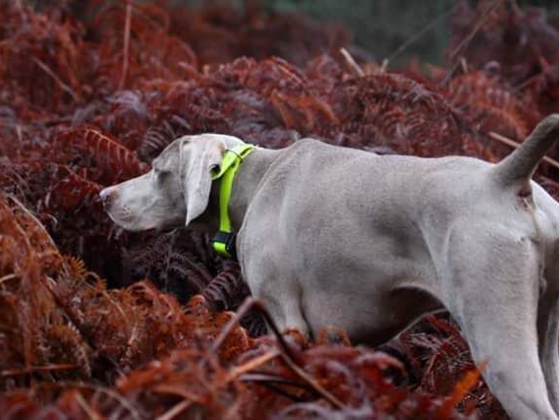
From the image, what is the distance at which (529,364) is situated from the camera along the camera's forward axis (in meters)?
5.86

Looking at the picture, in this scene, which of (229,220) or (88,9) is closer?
(229,220)

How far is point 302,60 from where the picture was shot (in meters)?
19.7

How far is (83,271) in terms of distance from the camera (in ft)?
22.6

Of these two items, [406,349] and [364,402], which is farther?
[406,349]

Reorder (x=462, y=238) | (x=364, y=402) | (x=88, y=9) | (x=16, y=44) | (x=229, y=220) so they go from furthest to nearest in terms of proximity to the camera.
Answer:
(x=88, y=9), (x=16, y=44), (x=229, y=220), (x=462, y=238), (x=364, y=402)

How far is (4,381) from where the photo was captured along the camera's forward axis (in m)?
5.70

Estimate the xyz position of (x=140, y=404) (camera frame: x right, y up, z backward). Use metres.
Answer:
(-0.36, -0.50, -4.93)

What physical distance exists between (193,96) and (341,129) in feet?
2.74

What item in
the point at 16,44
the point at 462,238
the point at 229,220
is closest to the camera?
the point at 462,238

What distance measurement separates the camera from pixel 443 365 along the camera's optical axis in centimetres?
774

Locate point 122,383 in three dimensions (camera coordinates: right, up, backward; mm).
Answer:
(-409, -449, -4976)

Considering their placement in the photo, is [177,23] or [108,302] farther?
[177,23]

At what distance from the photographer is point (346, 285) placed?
22.9ft

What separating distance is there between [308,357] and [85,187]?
4.17 metres

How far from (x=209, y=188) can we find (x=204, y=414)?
2.99 metres

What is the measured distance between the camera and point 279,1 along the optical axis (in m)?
24.4

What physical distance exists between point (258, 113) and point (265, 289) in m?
3.39

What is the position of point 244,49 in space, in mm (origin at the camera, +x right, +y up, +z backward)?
(-381, 1726, -20629)

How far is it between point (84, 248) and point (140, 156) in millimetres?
796

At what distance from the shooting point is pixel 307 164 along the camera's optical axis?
7580 millimetres

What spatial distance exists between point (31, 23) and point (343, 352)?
947cm

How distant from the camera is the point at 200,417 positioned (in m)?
4.85
